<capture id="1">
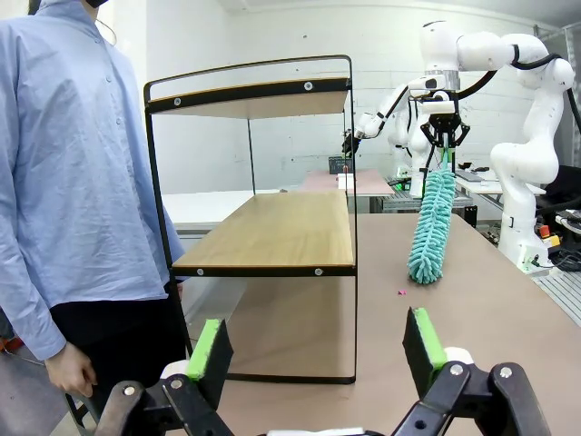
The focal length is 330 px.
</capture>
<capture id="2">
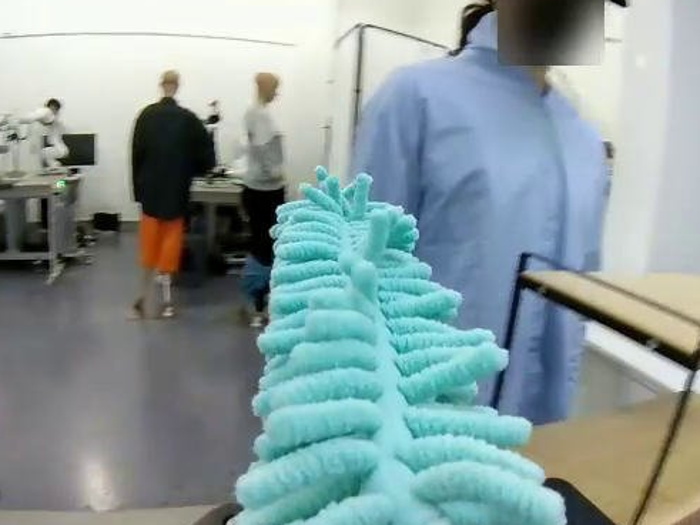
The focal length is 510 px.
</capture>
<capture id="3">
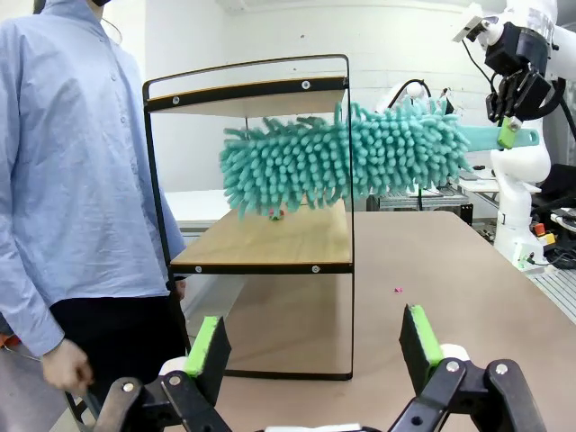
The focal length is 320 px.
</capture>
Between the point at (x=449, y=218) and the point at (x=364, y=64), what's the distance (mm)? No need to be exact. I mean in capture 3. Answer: Best guess: 2823 millimeters.
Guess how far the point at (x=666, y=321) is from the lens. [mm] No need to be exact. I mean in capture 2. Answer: Roughly 337 millimeters.
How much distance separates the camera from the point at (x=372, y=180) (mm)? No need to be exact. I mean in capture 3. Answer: 303 millimeters from the camera.
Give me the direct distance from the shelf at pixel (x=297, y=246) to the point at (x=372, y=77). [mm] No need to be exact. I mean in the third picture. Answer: Around 3405 millimeters, point to point.
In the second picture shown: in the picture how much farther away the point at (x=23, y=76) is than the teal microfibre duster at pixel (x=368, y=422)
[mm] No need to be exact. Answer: Around 5368 millimeters deeper.
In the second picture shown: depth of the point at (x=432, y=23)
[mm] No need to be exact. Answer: Estimated at 5009 millimeters.
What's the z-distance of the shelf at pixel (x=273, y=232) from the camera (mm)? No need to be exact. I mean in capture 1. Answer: About 438 millimeters from the camera.
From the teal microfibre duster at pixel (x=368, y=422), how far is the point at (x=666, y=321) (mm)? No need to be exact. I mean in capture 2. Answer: Roughly 341 millimeters.
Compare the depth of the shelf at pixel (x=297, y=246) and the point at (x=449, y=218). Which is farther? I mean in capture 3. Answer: The point at (x=449, y=218) lies farther out.
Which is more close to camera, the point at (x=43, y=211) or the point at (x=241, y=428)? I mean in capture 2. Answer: The point at (x=241, y=428), by the look of it.
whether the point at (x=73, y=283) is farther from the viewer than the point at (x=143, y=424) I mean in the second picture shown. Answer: Yes
